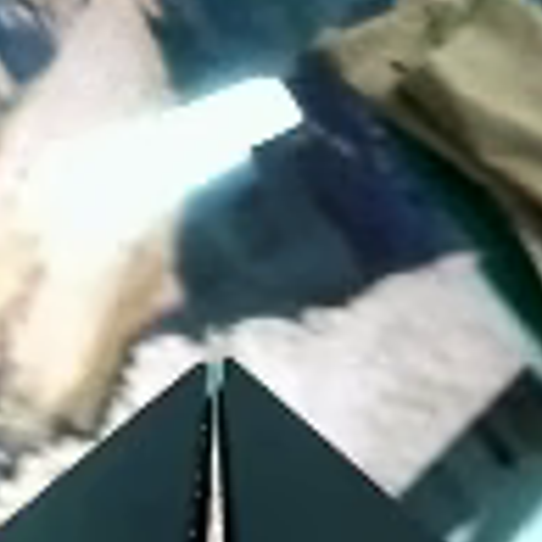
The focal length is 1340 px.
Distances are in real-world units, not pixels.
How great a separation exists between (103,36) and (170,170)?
0.087 meters

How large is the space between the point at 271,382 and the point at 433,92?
281mm

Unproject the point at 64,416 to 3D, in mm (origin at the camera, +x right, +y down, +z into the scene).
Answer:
(-97, 68, 629)

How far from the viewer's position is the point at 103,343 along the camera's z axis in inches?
26.12

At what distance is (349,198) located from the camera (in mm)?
869

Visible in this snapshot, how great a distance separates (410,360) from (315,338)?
0.085 meters

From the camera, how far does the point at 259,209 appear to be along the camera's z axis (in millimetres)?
796

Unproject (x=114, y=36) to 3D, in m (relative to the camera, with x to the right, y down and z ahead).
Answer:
(-0.090, -0.135, 0.765)

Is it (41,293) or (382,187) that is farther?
(382,187)

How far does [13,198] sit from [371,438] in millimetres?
261

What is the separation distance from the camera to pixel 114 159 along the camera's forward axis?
0.723m

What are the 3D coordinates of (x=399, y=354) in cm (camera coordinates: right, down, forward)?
(7.9, 5.2, 83.9)

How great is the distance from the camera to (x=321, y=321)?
0.796 meters

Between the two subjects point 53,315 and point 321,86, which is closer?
point 53,315

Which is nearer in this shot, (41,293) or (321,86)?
(41,293)

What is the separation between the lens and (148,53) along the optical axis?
2.561ft

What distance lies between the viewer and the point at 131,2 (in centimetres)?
78.8

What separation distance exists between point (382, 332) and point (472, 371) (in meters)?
0.085

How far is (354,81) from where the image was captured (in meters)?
0.926

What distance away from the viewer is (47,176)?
2.237 feet

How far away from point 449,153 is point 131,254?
31.4 cm
